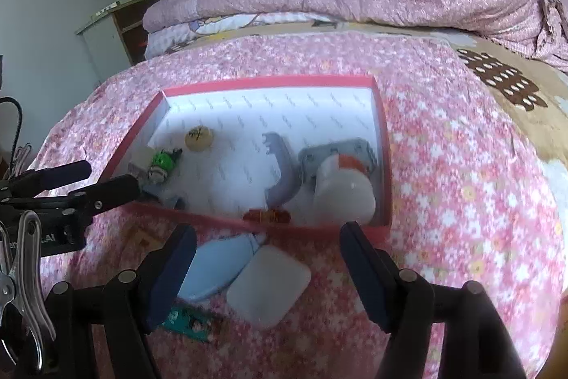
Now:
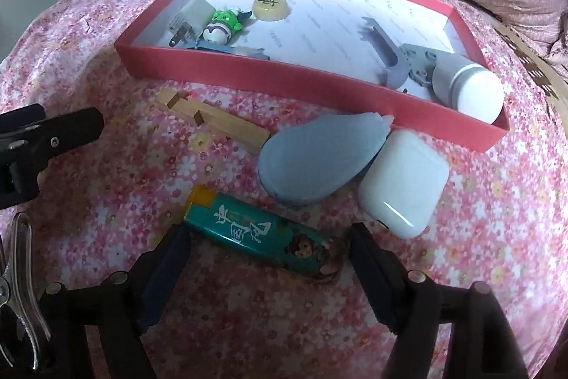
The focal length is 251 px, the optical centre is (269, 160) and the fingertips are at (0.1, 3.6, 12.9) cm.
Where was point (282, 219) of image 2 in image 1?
[185, 309]
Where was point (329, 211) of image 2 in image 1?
[214, 305]
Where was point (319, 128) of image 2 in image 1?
[204, 252]
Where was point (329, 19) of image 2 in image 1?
[244, 139]
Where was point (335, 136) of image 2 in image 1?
[212, 257]
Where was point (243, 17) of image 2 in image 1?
[176, 155]
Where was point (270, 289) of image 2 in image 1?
[178, 348]
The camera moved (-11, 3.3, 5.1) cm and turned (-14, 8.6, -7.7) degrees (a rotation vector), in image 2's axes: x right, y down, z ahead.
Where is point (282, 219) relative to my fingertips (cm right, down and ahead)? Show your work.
In image 1: (185, 309)
Lens distortion: too large to triangulate
Estimated depth ≈ 11.3 cm
Right of the camera = (x - centre x) × depth / focal length = (282 - 269) × 11.3 / 251 = 0.6 cm
Down from the camera = (y - centre y) × depth / focal length = (219 - 160) × 11.3 / 251 = 2.7 cm
From the fingertips = (right, down, depth) - fingertips = (0.6, 2.7, 11.3) - (0.1, 3.6, 12.9) = (0.5, -0.9, -1.6) cm
Between the fingers? maybe
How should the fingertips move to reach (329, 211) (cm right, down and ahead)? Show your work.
In image 1: (214, 305)
Lens distortion: too large to triangulate
Estimated depth ≈ 12.5 cm
Right of the camera = (x - centre x) × depth / focal length = (329 - 269) × 12.5 / 251 = 3.0 cm
Down from the camera = (y - centre y) × depth / focal length = (211 - 160) × 12.5 / 251 = 2.5 cm
From the fingertips = (right, down, depth) - fingertips = (3.0, 2.5, 12.5) - (0.1, 3.6, 12.9) = (2.9, -1.1, -0.4) cm
Between the fingers? maybe
